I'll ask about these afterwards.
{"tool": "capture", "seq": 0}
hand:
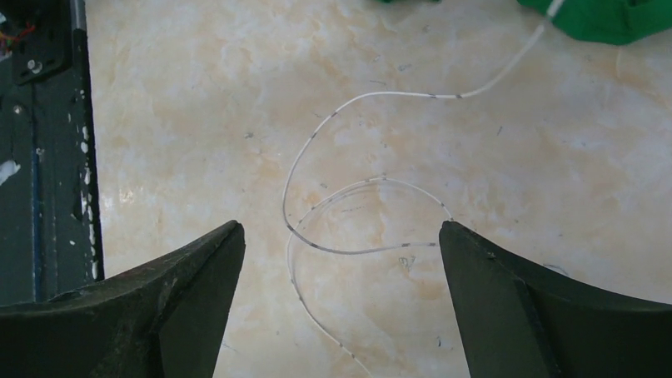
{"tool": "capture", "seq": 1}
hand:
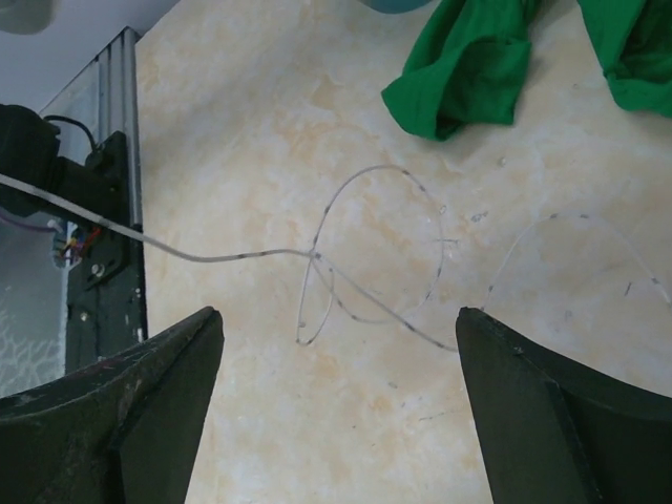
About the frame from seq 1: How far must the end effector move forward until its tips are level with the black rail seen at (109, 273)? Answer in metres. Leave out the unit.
0.208
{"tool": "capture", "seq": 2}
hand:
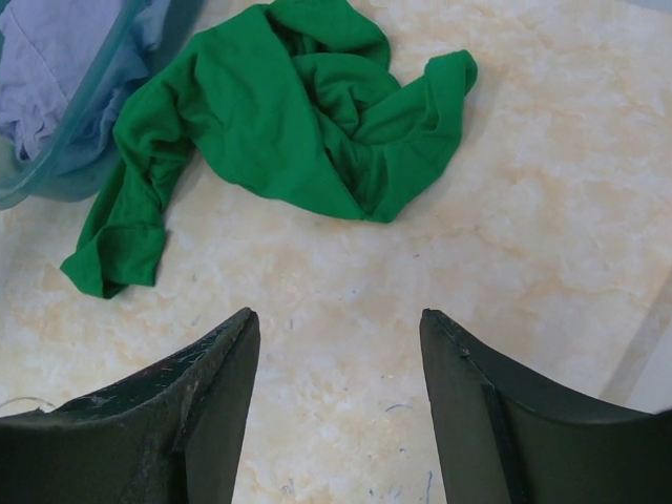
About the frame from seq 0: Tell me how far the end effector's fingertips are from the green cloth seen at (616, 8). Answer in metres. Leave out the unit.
0.243
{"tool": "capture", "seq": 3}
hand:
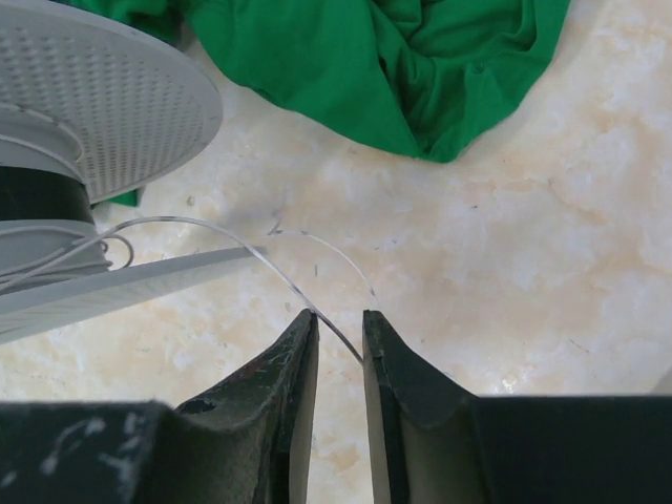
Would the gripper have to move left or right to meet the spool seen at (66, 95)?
left
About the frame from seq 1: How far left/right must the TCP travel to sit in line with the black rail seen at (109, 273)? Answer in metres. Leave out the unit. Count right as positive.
-0.249
